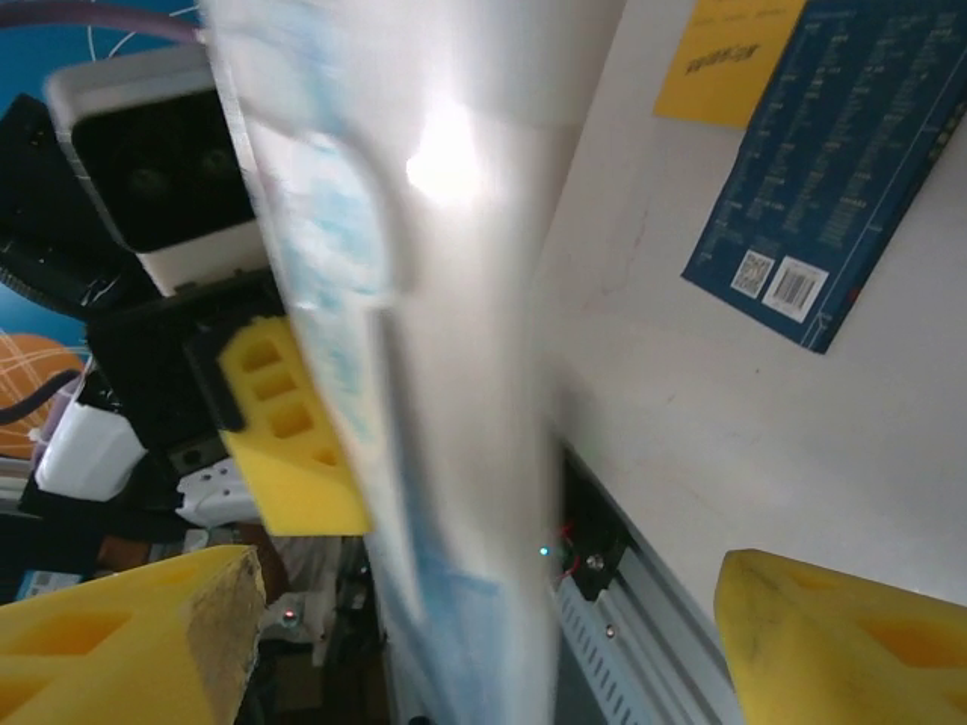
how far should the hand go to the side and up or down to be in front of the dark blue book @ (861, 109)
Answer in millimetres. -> 203 millimeters to the right and 53 millimeters up.
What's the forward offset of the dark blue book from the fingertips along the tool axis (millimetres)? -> Approximately 280 millimeters.
